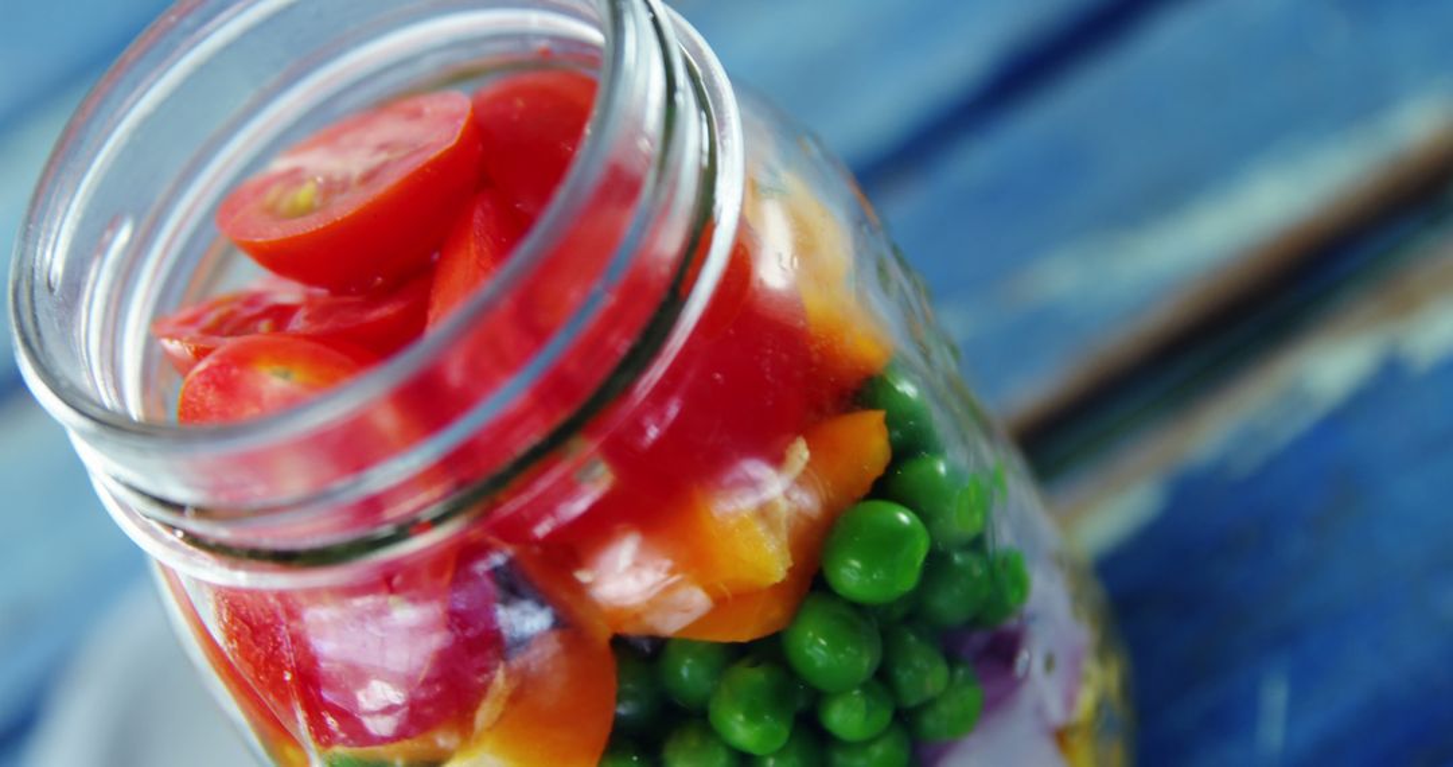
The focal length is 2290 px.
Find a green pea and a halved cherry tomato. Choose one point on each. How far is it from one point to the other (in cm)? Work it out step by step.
Green pea: pixel (942, 498), depth ≈ 20.1 cm
Halved cherry tomato: pixel (373, 653), depth ≈ 19.2 cm
Gap across the image ≈ 5.0 cm
Depth gap = 20.1 - 19.2 = 0.9 cm
Total distance = √(gap across the image² + depth gap²) = √(5.0² + 0.9²) = 5.1 cm
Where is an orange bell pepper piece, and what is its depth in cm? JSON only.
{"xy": [810, 524], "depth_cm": 19.3}
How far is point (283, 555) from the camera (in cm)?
18.6
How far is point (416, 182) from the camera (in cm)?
20.0
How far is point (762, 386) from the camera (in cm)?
19.1
